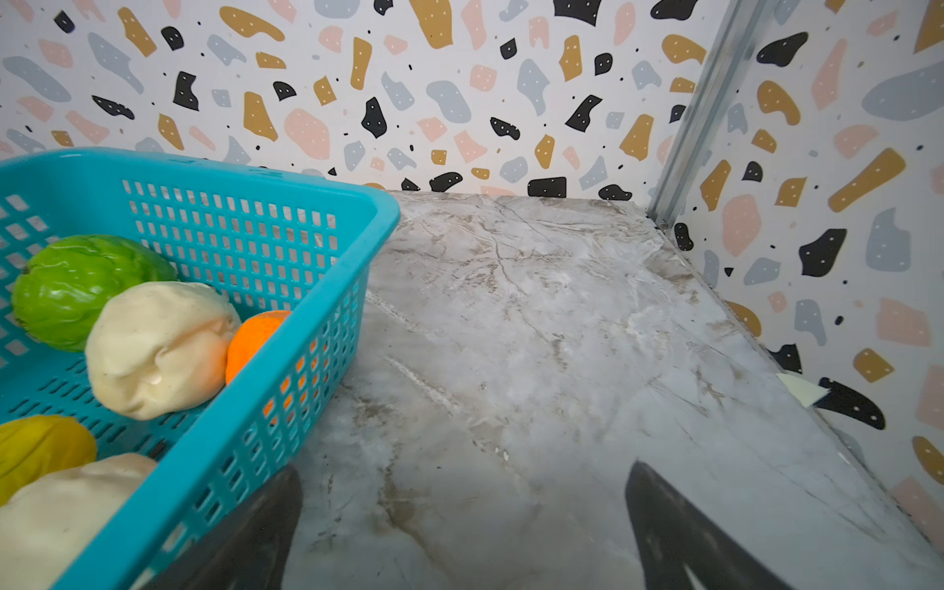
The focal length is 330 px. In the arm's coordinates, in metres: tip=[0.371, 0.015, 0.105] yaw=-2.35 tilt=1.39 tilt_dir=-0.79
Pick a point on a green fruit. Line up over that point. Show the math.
Green fruit: at (83, 269)
Going straight down, the gripper lands at: (451, 581)
Gap right in the image ≈ -0.228 m
Gap up in the image ≈ 0.122 m
Image right, in the arm's axes = (cos(yaw), sin(yaw)) = (cos(-2.35), sin(-2.35)) = (-0.703, -0.711)
Image up, in the arm's axes = (-sin(yaw), cos(yaw)) = (0.711, -0.703)
Move = gap right * image right + gap up * image up = -0.228 * (-0.703, -0.711) + 0.122 * (0.711, -0.703) = (0.247, 0.076) m
Target = tip + move = (0.371, 0.015) + (0.247, 0.076) = (0.618, 0.091) m
Length of the move = sqrt(0.247^2 + 0.076^2) = 0.258 m
Lined up before moving (within 0.02 m)? 0.258 >= 0.02, so no
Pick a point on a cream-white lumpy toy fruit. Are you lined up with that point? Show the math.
Cream-white lumpy toy fruit: at (165, 328)
Going straight down, the gripper lands at: (451, 581)
Gap right in the image ≈ -0.151 m
Gap up in the image ≈ 0.079 m
Image right, in the arm's axes = (cos(yaw), sin(yaw)) = (cos(-2.35), sin(-2.35)) = (-0.703, -0.711)
Image up, in the arm's axes = (-sin(yaw), cos(yaw)) = (0.711, -0.703)
Move = gap right * image right + gap up * image up = -0.151 * (-0.703, -0.711) + 0.079 * (0.711, -0.703) = (0.162, 0.052) m
Target = tip + move = (0.371, 0.015) + (0.162, 0.052) = (0.533, 0.067) m
Length of the move = sqrt(0.162^2 + 0.052^2) = 0.170 m
Lined up (within 0.02 m)? 0.170 >= 0.02, so no
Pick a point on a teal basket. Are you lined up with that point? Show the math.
Teal basket: at (277, 236)
Going straight down, the gripper lands at: (451, 581)
Gap right in the image ≈ -0.129 m
Gap up in the image ≈ 0.161 m
Image right, in the arm's axes = (cos(yaw), sin(yaw)) = (cos(-2.35), sin(-2.35)) = (-0.703, -0.711)
Image up, in the arm's axes = (-sin(yaw), cos(yaw)) = (0.711, -0.703)
Move = gap right * image right + gap up * image up = -0.129 * (-0.703, -0.711) + 0.161 * (0.711, -0.703) = (0.205, -0.021) m
Target = tip + move = (0.371, 0.015) + (0.205, -0.021) = (0.576, -0.006) m
Length of the move = sqrt(0.205^2 + (-0.021)^2) = 0.206 m
Lined up (within 0.02 m)? 0.206 >= 0.02, so no
